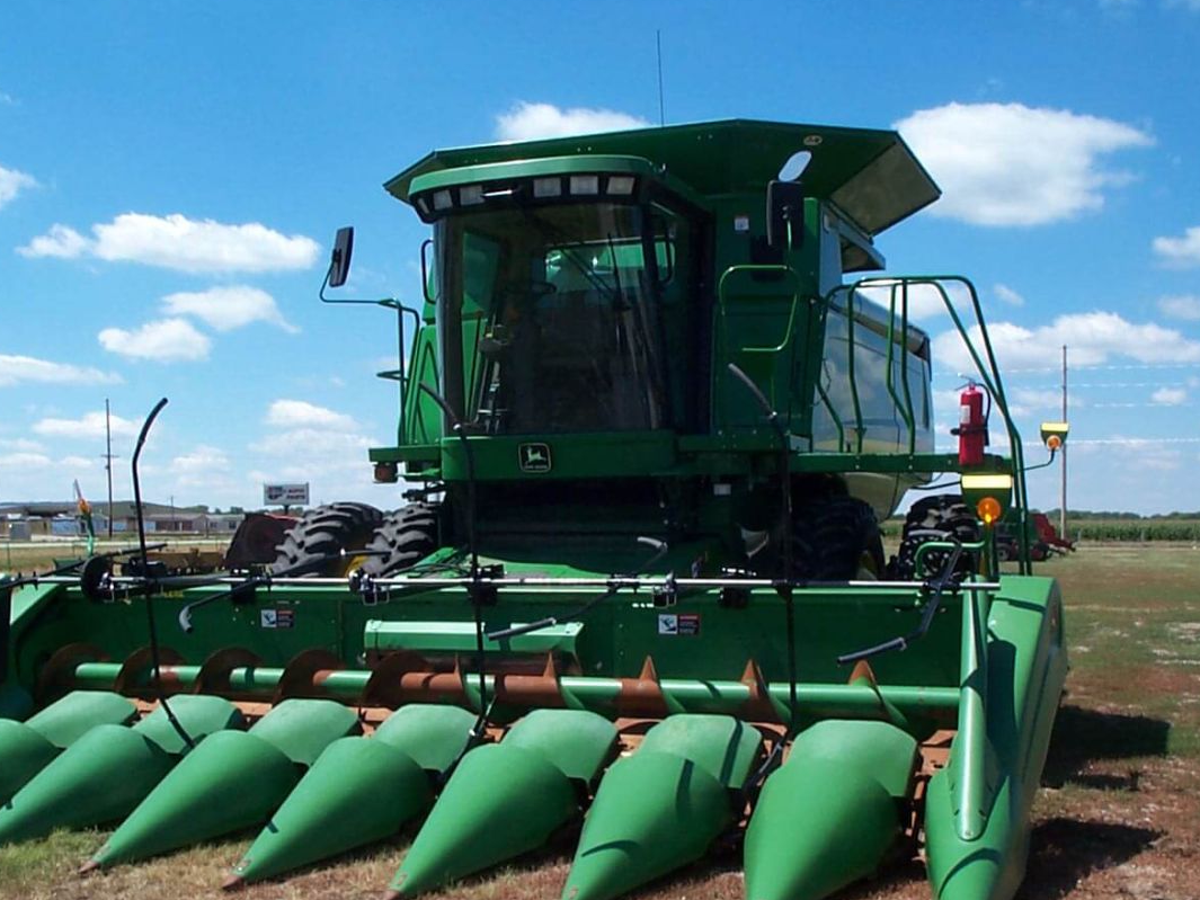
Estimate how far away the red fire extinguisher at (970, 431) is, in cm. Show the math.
Edges: (970, 384), (969, 468)
Physical span: about 38.1 cm
Span in pixels = sqrt((970 - 969)^2 + (468 - 384)^2) = 84 px
Focal length: about 1390 px
Depth = focal length * physical span / span in pixels = 1390 * 38.1 / 84 = 630.5 cm
